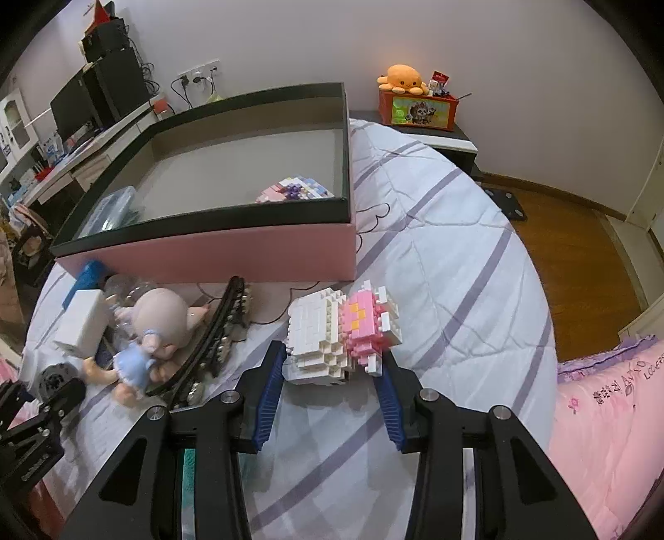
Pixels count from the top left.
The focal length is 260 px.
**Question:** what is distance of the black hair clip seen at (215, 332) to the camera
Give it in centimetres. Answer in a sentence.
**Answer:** Judging by eye, the black hair clip seen at (215, 332) is 13.0 cm from the camera.

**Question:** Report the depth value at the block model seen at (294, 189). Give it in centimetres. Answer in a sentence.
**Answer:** In this image, the depth of the block model seen at (294, 189) is roughly 16.2 cm.

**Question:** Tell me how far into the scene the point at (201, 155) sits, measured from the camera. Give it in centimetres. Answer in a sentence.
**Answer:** The distance between the lens and the point at (201, 155) is 26.4 cm.

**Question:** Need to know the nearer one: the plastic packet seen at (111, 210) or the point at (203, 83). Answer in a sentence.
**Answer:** In the comparison between the plastic packet seen at (111, 210) and the point at (203, 83), the closer to the camera is the plastic packet seen at (111, 210).

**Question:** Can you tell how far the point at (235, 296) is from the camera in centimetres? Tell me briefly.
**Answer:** The camera depth at the point at (235, 296) is 14.0 cm.

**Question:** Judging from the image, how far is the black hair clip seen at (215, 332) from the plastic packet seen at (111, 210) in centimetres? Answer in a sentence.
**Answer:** The estimated distance from the plastic packet seen at (111, 210) to the black hair clip seen at (215, 332) is 19.1 cm.

